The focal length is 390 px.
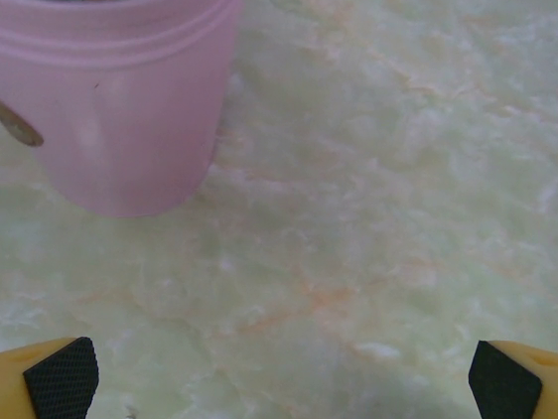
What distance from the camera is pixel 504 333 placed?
0.880 ft

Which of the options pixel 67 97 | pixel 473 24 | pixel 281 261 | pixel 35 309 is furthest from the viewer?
pixel 473 24

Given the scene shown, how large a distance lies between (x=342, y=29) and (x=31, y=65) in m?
0.273

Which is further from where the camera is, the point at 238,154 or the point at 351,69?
the point at 351,69

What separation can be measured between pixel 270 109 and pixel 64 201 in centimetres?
14.7

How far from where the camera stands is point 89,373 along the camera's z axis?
9.1 centimetres

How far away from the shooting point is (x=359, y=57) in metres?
0.319

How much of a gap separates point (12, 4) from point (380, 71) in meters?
0.280

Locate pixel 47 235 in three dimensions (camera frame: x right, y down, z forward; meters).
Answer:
(-0.130, 0.015, 0.217)

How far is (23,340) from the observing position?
198mm

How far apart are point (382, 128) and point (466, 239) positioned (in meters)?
0.103

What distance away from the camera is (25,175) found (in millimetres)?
225

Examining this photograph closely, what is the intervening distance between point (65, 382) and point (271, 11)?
0.305 metres

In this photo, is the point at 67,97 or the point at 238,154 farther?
the point at 238,154

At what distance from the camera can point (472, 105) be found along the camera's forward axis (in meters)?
0.333

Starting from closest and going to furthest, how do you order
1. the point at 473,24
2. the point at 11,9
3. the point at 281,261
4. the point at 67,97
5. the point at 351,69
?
the point at 11,9 → the point at 67,97 → the point at 281,261 → the point at 351,69 → the point at 473,24

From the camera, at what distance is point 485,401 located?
3.45 inches

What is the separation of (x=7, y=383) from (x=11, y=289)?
167mm

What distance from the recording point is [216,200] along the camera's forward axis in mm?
249

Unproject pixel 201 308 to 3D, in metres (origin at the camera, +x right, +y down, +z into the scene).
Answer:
(-0.045, 0.057, 0.224)

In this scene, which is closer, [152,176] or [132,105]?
[132,105]

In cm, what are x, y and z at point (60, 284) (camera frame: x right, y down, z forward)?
(-11.9, 4.1, 21.0)

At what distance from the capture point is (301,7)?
32.2 centimetres
